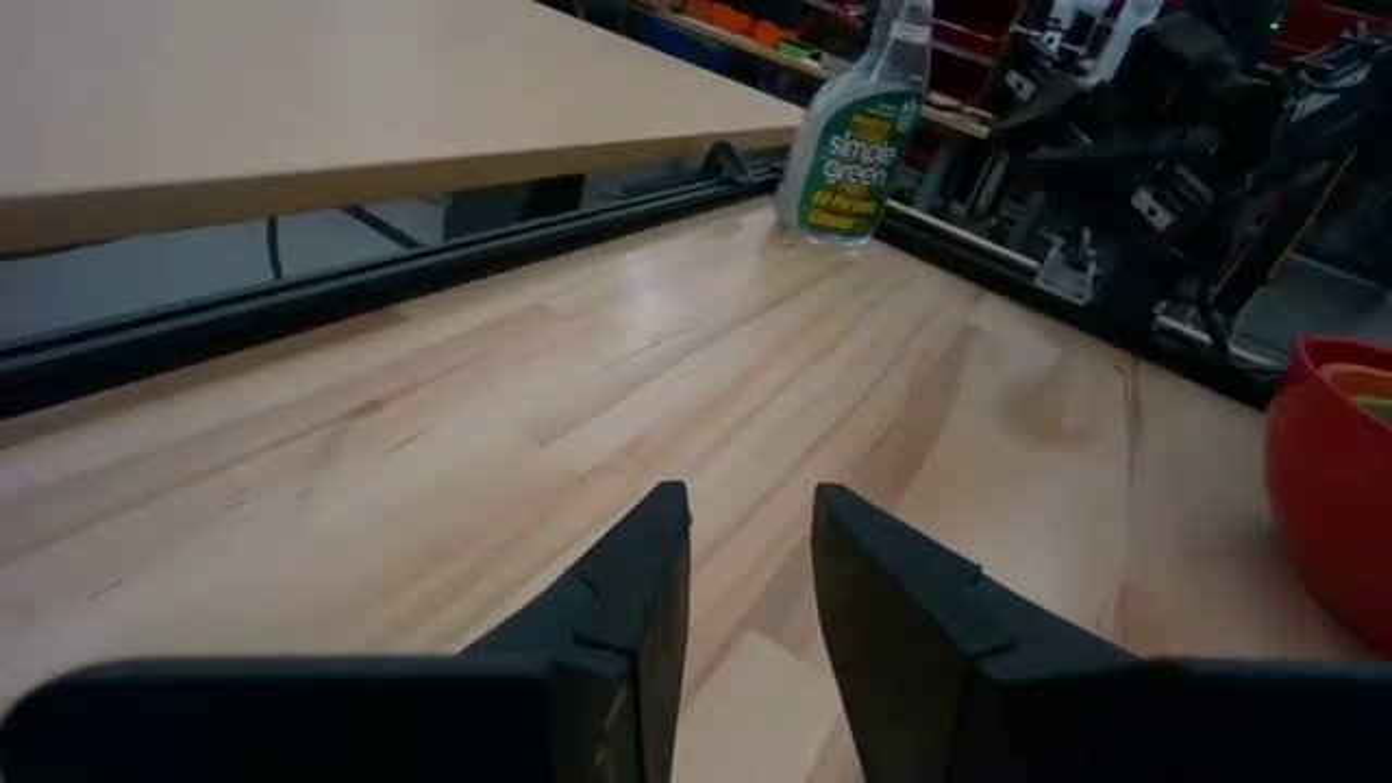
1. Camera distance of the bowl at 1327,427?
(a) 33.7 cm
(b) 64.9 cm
a
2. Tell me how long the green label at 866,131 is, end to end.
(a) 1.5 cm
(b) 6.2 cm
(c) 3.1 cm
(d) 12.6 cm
d
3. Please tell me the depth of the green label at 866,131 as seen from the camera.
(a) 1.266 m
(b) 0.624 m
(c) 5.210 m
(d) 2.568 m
b
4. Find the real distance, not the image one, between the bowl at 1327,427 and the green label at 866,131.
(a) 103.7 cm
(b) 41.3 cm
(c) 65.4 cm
b
